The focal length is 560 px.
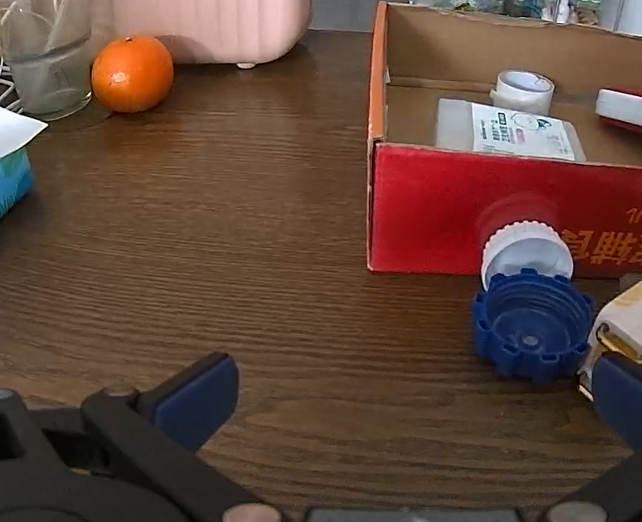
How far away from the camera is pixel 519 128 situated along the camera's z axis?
29.1 centimetres

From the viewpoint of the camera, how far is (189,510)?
6.6cm

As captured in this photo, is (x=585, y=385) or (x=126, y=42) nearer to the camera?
(x=585, y=385)

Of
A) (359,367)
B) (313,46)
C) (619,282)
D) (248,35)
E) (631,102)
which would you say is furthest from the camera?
(313,46)

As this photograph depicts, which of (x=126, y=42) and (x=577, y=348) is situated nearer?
(x=577, y=348)

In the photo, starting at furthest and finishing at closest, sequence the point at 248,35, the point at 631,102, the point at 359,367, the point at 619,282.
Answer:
the point at 248,35
the point at 631,102
the point at 619,282
the point at 359,367

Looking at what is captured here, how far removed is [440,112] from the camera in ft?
0.986

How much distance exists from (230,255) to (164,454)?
20.9cm

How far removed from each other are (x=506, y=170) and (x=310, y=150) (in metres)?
0.168

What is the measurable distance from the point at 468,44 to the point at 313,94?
0.129 meters

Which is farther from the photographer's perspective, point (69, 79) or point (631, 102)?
point (69, 79)

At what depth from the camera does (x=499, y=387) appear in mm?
218

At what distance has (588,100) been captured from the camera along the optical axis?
1.372 ft

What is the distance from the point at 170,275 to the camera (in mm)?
274

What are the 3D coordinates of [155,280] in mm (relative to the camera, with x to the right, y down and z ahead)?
(-83, 10, 271)

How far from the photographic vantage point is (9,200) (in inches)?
12.10

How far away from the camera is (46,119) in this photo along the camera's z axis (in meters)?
0.406

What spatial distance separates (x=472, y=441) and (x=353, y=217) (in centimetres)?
14.7

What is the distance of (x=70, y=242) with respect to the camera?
0.294m

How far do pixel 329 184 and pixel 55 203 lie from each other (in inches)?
6.88

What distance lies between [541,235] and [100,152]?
29.3 centimetres

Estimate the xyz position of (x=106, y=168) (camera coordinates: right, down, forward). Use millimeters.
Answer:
(-145, -58, 349)

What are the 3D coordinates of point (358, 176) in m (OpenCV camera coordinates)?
(0.023, -0.052, 0.336)
